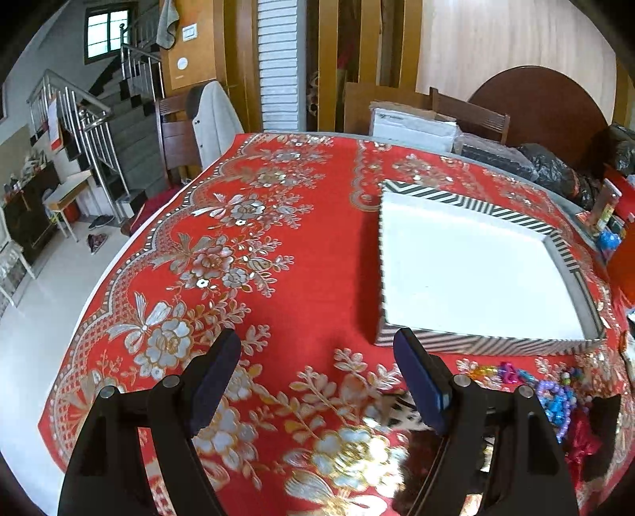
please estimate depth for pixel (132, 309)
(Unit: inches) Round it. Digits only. 8
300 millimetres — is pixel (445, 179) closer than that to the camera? no
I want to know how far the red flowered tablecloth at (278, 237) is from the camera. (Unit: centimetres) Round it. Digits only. 28
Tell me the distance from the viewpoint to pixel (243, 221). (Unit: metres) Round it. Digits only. 0.30
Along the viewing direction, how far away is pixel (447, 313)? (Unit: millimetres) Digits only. 206
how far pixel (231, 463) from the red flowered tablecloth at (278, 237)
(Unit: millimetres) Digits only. 235
